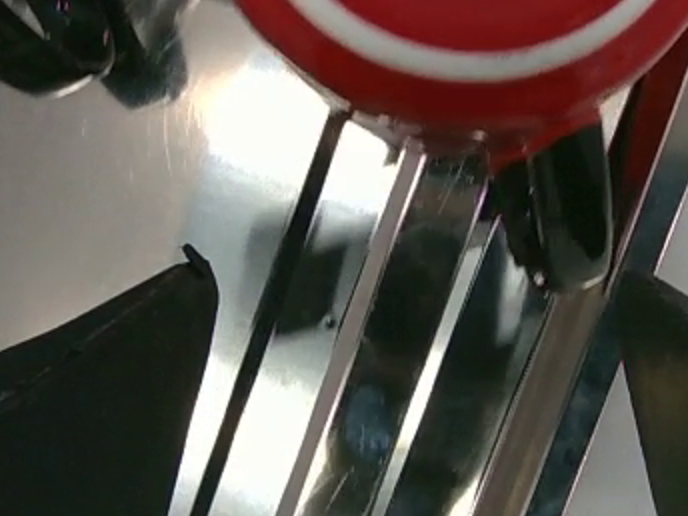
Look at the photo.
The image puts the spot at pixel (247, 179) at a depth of 20.6 cm.
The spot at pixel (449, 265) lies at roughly 20.1 cm from the camera.
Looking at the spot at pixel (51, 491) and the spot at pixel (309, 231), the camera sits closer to the spot at pixel (51, 491).
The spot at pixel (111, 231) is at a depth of 21.2 cm.
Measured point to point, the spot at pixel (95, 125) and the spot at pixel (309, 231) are 6.1 cm apart.
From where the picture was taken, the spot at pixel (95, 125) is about 21.0 cm away.
